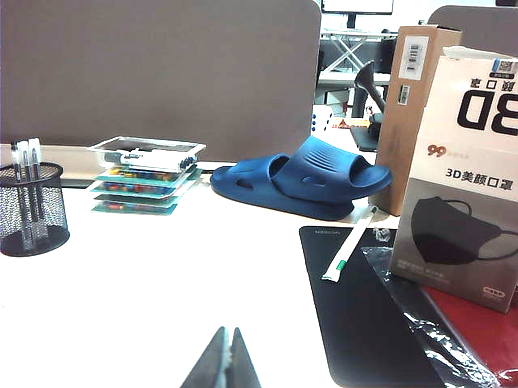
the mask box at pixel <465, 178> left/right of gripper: right
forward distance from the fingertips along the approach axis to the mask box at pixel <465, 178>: 25.9 centimeters
